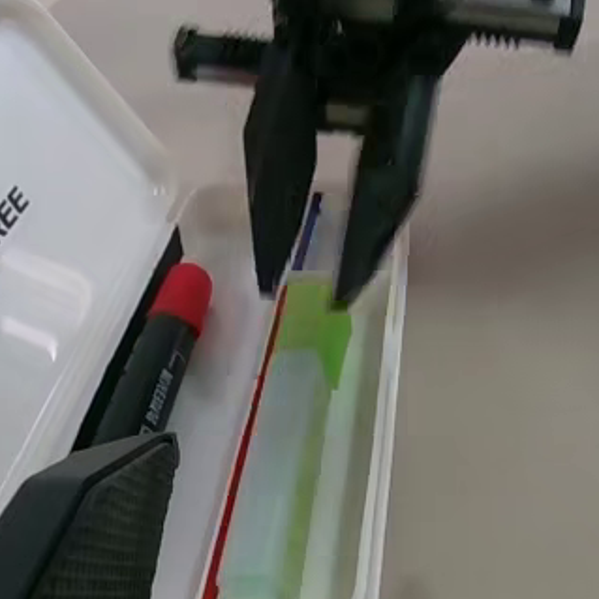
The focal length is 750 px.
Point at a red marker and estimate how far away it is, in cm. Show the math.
Pixel: (154, 359)
Endpoints: (133, 348), (185, 371)
Apparent size = sqrt((185 - 133)**2 + (371 - 348)**2) = 57 px
Physical size ~ 1.9 cm
Distance = focal length * physical size / apparent size = 750 * 1.9 / 57 = 25.0 cm
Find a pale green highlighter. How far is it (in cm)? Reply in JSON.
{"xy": [280, 502], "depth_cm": 20.4}
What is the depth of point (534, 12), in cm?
19.5
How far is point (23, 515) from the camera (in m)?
0.071
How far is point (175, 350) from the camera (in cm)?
24.4
